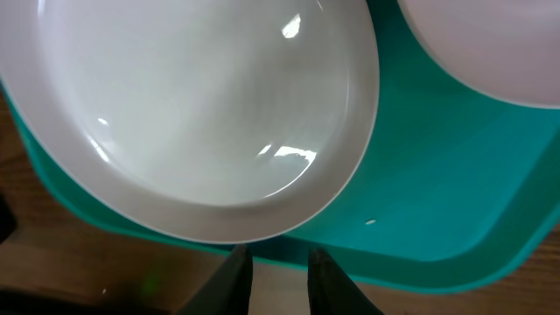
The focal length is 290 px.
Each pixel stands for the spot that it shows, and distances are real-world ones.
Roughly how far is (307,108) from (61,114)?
0.14m

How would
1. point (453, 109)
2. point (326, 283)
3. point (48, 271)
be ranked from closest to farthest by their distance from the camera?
1. point (326, 283)
2. point (453, 109)
3. point (48, 271)

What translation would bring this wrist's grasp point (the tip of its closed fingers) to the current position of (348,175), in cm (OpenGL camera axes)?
(3.5, 2.5, -5.0)

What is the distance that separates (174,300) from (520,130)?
29.3cm

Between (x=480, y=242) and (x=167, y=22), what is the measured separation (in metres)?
0.22

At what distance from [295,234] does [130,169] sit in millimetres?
116

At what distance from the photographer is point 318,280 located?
7.3cm

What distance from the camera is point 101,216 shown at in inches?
7.93

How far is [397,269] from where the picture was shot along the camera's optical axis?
0.19 m

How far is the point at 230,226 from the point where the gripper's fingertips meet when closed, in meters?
0.09

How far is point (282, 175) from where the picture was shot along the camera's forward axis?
166 mm

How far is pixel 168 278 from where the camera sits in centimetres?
25.0

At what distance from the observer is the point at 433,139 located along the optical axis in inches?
5.82

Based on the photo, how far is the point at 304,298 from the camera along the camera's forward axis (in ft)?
0.77

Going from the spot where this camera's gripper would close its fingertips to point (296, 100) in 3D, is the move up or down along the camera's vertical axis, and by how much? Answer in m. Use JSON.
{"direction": "up", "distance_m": 0.063}

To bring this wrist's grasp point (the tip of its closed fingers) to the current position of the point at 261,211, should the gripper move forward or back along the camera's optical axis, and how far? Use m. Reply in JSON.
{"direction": "forward", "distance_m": 0.078}

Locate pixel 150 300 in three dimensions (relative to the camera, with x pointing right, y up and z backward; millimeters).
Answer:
(-127, -138, -273)

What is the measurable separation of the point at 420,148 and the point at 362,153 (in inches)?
1.44

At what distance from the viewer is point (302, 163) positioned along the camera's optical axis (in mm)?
159

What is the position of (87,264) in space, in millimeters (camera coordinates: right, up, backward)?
(-179, -98, -260)

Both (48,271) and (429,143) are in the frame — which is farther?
(48,271)

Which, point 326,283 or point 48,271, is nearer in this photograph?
point 326,283

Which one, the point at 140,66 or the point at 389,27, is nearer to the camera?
the point at 389,27

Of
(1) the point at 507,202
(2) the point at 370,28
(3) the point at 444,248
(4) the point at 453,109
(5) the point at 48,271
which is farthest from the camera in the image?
(5) the point at 48,271

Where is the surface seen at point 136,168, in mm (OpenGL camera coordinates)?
(-92, -6, -181)

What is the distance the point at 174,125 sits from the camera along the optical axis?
0.16 meters
